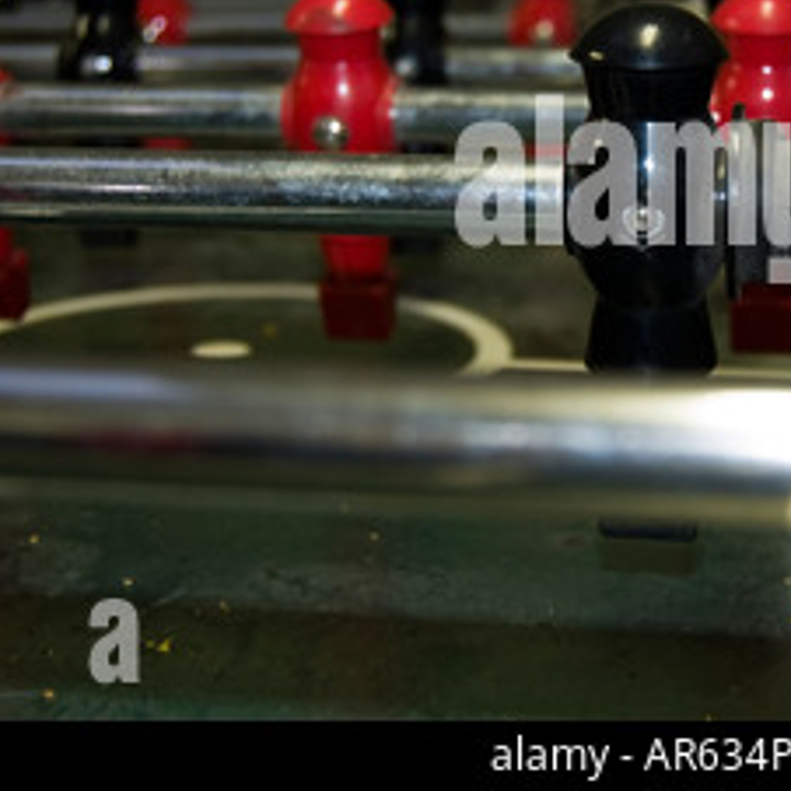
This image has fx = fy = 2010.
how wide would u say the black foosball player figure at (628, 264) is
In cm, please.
2.5
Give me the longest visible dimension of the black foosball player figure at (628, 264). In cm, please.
11.6
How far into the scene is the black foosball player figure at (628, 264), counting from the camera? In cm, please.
43.4
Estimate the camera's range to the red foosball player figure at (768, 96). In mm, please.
551
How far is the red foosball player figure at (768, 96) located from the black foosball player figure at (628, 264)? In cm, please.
13.1
